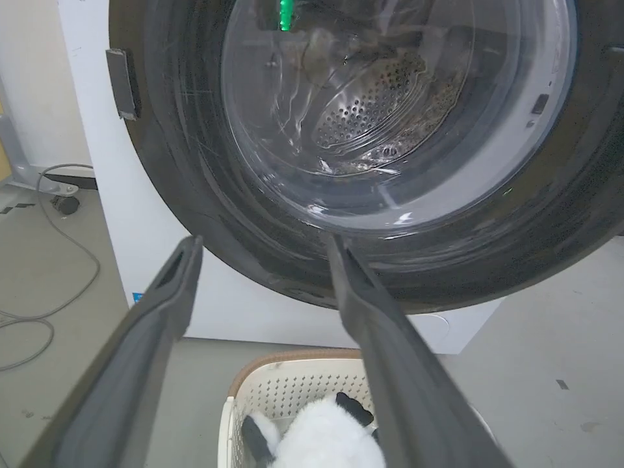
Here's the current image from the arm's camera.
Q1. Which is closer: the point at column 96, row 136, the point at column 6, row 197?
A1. the point at column 96, row 136

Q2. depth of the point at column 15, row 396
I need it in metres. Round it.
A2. 0.45 metres

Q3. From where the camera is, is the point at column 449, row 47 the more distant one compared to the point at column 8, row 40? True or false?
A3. false

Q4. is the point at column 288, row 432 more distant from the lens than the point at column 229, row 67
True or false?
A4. true

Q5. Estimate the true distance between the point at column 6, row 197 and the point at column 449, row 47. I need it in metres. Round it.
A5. 1.15 metres

